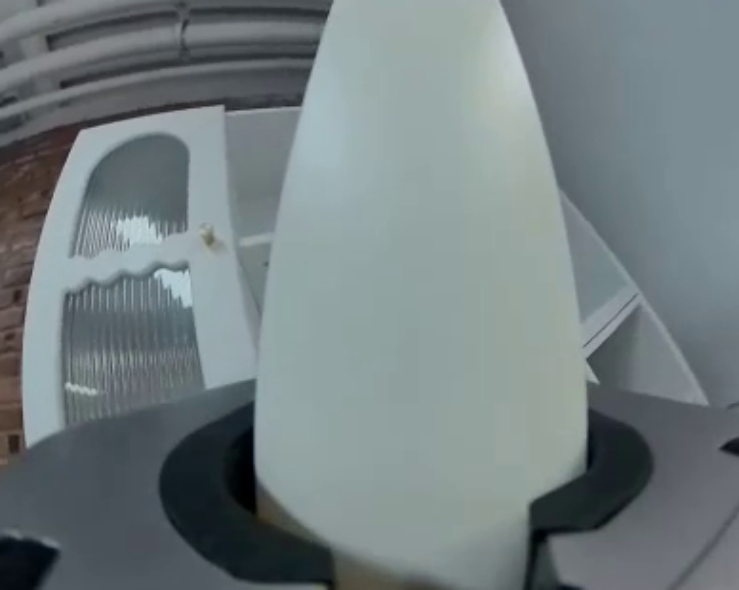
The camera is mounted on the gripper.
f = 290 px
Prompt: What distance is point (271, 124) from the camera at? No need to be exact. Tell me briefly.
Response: From the viewpoint of this photo, point (271, 124) is 52 centimeters away.

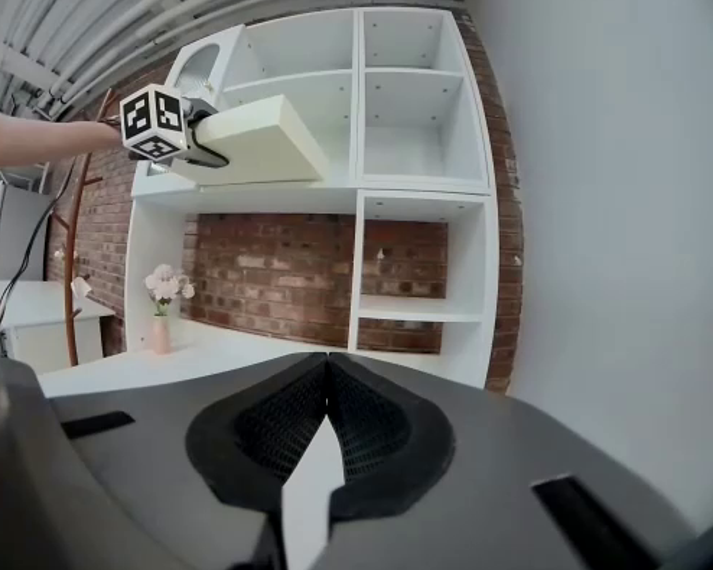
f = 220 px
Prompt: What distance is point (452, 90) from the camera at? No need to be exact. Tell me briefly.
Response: From the viewpoint of this photo, point (452, 90) is 43 centimeters away.

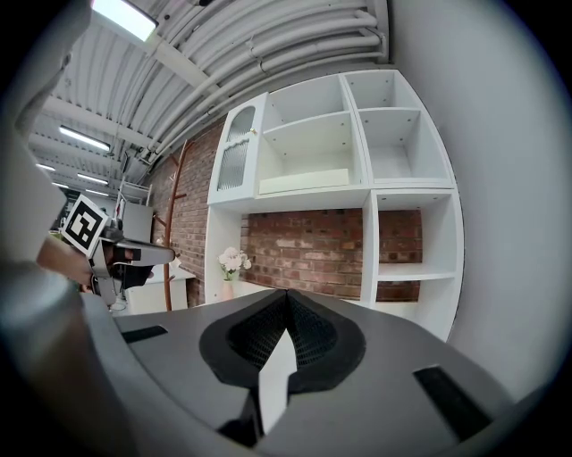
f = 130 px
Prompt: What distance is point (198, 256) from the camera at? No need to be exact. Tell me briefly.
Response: From the viewpoint of this photo, point (198, 256) is 111 centimeters away.

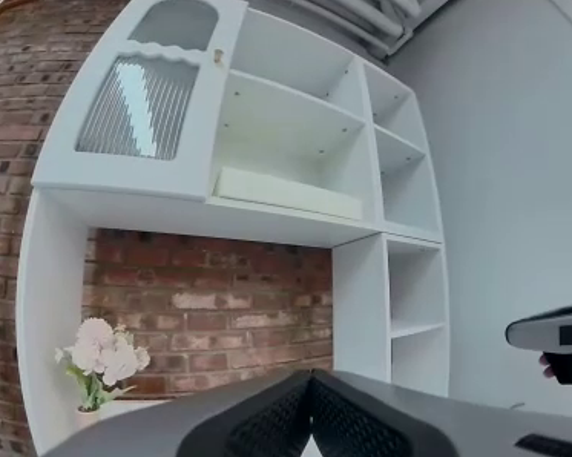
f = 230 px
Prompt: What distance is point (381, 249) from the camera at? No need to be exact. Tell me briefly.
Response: From the viewpoint of this photo, point (381, 249) is 54 centimeters away.

